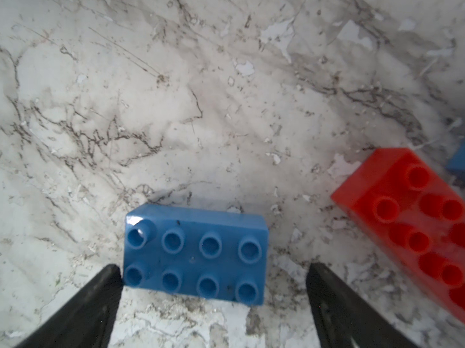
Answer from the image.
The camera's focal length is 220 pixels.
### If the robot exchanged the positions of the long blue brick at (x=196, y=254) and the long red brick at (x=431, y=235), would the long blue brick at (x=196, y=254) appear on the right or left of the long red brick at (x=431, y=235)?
right

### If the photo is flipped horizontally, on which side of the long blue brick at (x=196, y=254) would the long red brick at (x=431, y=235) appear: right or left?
left

